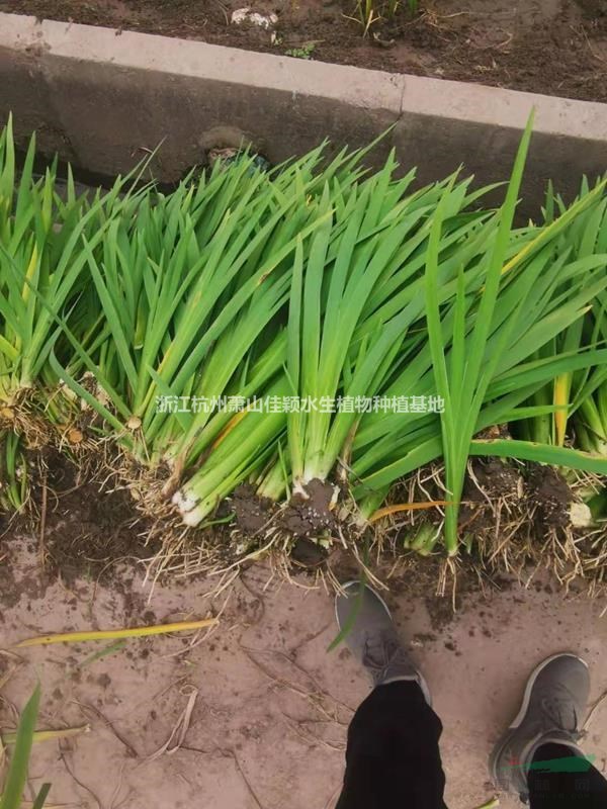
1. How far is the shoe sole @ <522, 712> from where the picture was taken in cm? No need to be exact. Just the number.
111
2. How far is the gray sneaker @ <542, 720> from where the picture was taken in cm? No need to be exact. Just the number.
108
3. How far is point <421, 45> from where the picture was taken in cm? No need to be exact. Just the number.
120
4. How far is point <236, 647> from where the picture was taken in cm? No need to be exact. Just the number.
114
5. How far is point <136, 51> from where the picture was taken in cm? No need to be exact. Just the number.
111
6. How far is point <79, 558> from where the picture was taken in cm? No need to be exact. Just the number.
110
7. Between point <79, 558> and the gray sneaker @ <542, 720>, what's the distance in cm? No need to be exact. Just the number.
79
